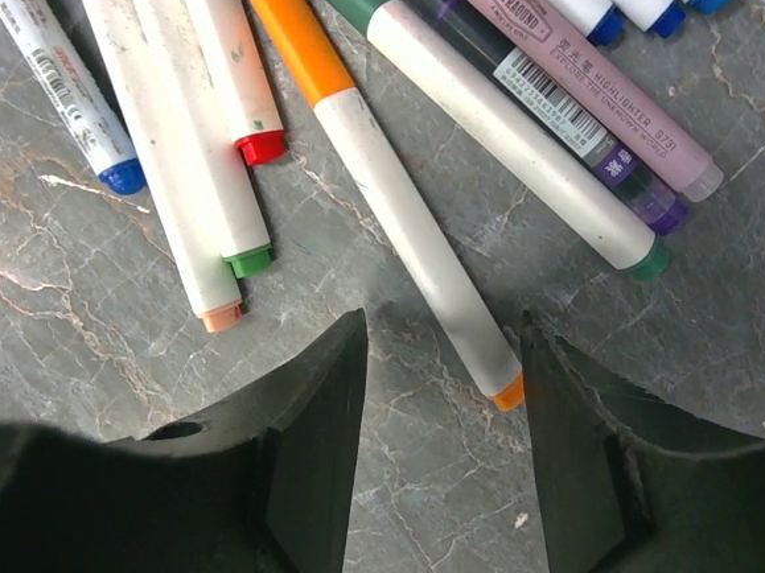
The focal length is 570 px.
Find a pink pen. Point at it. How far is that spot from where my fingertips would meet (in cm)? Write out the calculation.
Where the fingertips would meet: pixel (444, 322), depth ≈ 15.0 cm
Pink pen: pixel (603, 97), depth ≈ 13.2 cm
Forward = object depth - fingertip depth = 13.2 - 15.0 = -1.8 cm
Right of the fingertips ≈ 3.7 cm
Down from the fingertips ≈ -5.4 cm
Total distance = √(forward² + right² + down²) = √((-1.8)² + 3.7² + (-5.4)²) = 6.8 cm
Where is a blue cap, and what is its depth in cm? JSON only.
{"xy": [124, 177], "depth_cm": 15.0}
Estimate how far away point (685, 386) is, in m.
0.155
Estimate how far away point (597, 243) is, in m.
0.141
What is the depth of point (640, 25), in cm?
13.2
